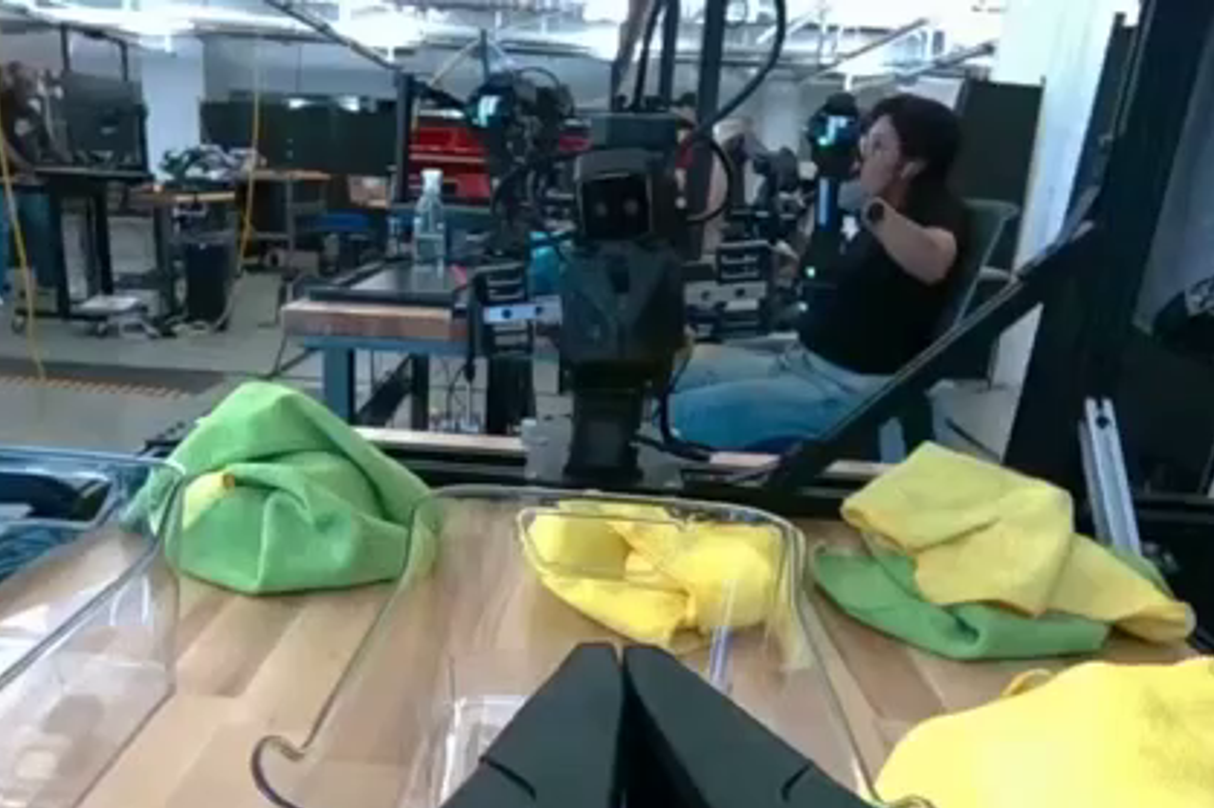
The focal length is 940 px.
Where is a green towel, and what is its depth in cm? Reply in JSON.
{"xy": [294, 525], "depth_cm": 56.5}
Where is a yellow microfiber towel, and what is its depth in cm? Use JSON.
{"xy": [1131, 768], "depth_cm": 30.5}
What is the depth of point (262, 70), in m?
4.225
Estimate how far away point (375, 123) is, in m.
4.289
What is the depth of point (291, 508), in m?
0.567
